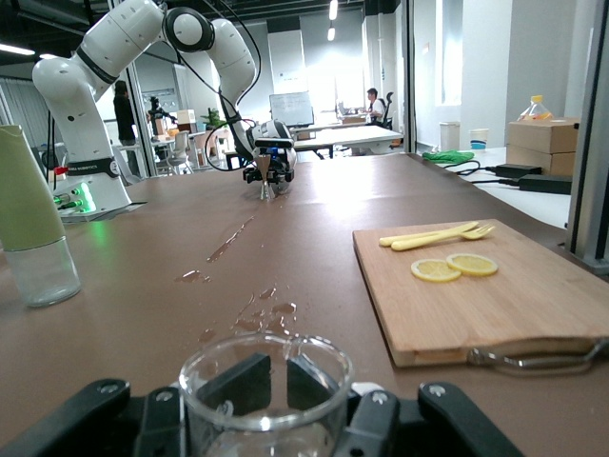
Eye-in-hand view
[request] Which of these two is further from the camera: the point at (53,229), the cup at (206,408)? Reply in plain English.
[reply] Probably the point at (53,229).
[request] Checking: how far is the cup at (206,408) from the point at (517,132)? Reply in plain English.
[reply] Best guess: 123.0 centimeters.
[request] Give the 3D distance separating the point at (124,43) and the point at (53,229). Reply in plain English.
[reply] 63.6 centimeters
[request] camera to the point at (560,375) distance pls
Reply in plain English.
[reply] 28.7 centimeters, roughly.
[request] Distance, the point at (560,375) to the point at (136,392)? Reply in plain English.
[reply] Looks like 34.9 centimeters.
[request] What's the range from the camera to the point at (136,392)? Reply in plain English.
[reply] It's roughly 31.5 centimeters from the lens.
[request] What's the z-distance of the point at (251,405) from the camera? Reply in plain English.
[reply] About 12.3 centimeters from the camera.
